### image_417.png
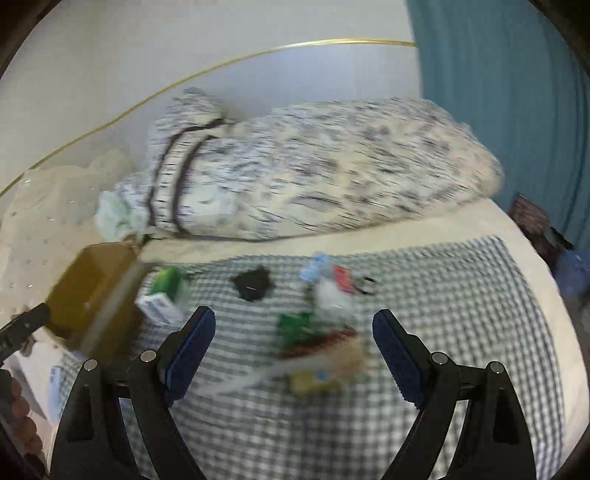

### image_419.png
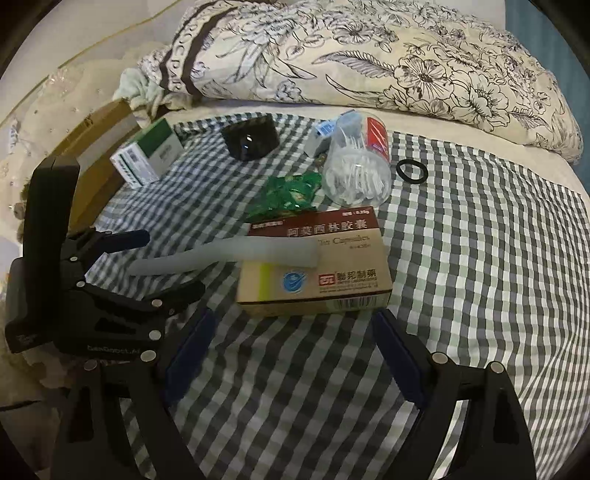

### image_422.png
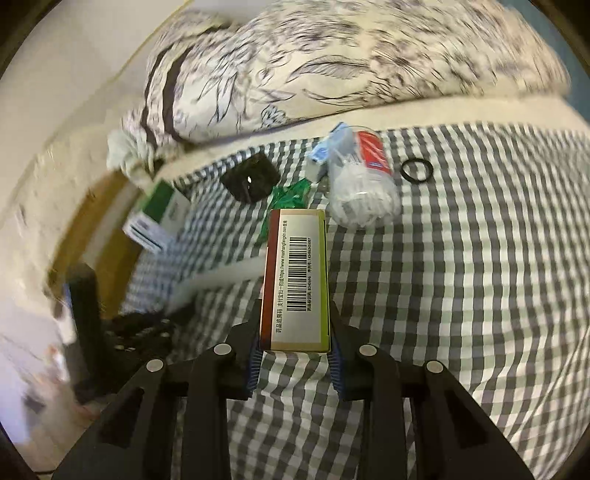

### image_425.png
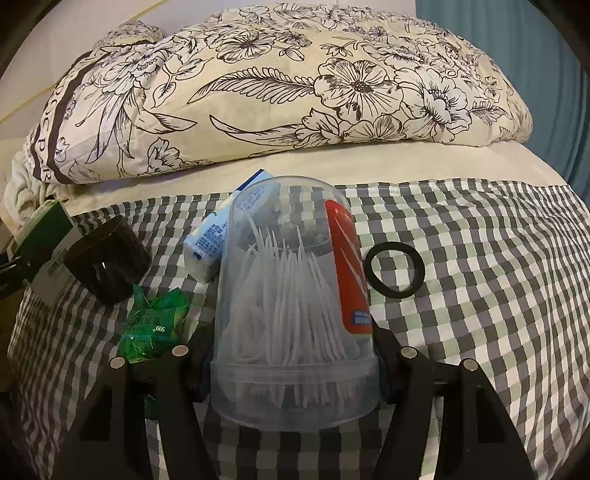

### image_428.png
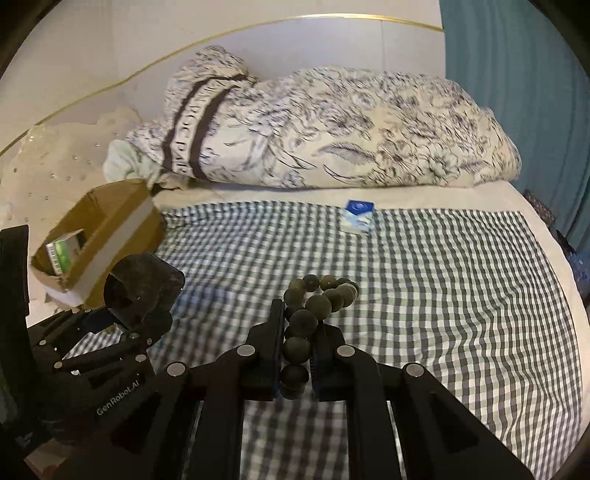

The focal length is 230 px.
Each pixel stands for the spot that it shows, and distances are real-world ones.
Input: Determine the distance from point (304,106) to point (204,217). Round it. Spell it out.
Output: thirty-five centimetres
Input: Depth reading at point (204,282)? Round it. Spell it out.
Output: thirty-four centimetres
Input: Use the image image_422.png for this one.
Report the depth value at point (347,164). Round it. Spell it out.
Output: nineteen centimetres
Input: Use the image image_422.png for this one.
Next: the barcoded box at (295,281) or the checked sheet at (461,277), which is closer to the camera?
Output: the barcoded box
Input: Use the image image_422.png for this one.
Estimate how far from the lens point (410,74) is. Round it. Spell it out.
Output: twenty-four centimetres
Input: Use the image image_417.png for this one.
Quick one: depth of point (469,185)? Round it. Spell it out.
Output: forty-seven centimetres
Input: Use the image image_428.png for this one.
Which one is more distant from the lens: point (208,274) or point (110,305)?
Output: point (208,274)
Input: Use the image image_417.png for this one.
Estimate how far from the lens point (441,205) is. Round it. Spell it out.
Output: forty-eight centimetres
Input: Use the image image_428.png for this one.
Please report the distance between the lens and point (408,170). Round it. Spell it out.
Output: forty-four centimetres
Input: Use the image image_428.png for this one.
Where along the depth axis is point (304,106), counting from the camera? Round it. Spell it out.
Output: forty-seven centimetres
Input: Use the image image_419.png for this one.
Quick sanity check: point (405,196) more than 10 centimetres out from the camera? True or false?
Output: true
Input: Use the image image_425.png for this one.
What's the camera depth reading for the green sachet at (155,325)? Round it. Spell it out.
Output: ten centimetres
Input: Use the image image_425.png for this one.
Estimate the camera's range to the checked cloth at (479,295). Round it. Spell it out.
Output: ten centimetres
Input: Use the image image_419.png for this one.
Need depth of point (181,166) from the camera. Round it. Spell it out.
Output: thirty-one centimetres
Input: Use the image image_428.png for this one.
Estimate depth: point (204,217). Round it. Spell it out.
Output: forty-seven centimetres
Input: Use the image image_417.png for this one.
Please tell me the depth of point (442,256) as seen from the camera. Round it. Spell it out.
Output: thirty-nine centimetres
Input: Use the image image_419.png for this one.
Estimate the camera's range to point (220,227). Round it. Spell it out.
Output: twenty-three centimetres
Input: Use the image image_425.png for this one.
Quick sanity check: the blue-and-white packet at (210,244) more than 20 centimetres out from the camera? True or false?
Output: false
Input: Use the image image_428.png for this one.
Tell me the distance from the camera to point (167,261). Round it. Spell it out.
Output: forty centimetres
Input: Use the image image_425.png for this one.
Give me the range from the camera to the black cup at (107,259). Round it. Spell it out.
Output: twelve centimetres
